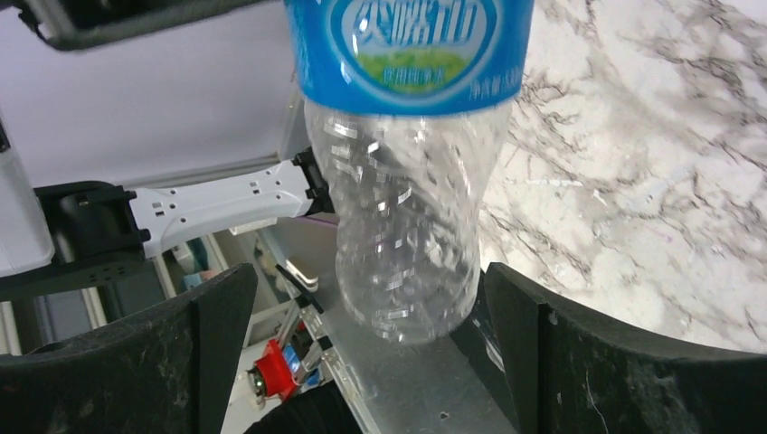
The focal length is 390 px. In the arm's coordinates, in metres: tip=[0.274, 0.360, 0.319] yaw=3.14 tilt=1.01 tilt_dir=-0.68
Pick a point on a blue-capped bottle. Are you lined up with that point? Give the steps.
Blue-capped bottle: at (408, 63)
Spot straight below the gripper: (368, 267)
Gap right in the picture ~ 0.037 m
Gap up in the picture ~ 0.070 m
Picture right, in the arm's axes = (cos(yaw), sin(yaw)) = (cos(3.14), sin(3.14)) = (-1.000, 0.002)
Picture up, in the arm's axes = (-sin(yaw), cos(yaw)) = (-0.002, -1.000)
Move = gap right * picture right + gap up * picture up = 0.037 * (-1.000, 0.002) + 0.070 * (-0.002, -1.000) = (-0.037, -0.070) m
Target = tip + move = (0.274, 0.360) + (-0.037, -0.070) = (0.237, 0.290) m
Length of the move = sqrt((-0.037)**2 + (-0.070)**2) = 0.079 m
Lined up (within 0.02 m)? 0.079 >= 0.02, so no
